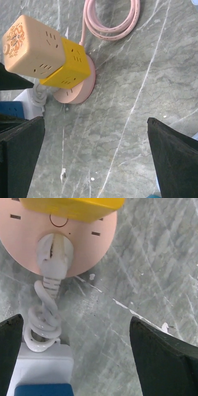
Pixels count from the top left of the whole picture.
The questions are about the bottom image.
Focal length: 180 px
**Question:** Tell me if the white plug located at (53,255) is further right than the fingers.
[1] No
[2] Yes
**Answer:** 1

**Question:** Which direction and how far sideways to align the fingertips with the round pink disc located at (16,243)?
[1] right: 4.8 centimetres
[2] left: 4.8 centimetres
**Answer:** 2

**Question:** What's the approach distance from the fingertips to the round pink disc located at (16,243)?
[1] 4.3 centimetres
[2] 19.9 centimetres
[3] 9.2 centimetres
**Answer:** 1

**Question:** Along the approach direction, how far must the gripper still advance to reach the white plug located at (53,255)?
[1] 5.1 centimetres
[2] 2.6 centimetres
**Answer:** 2

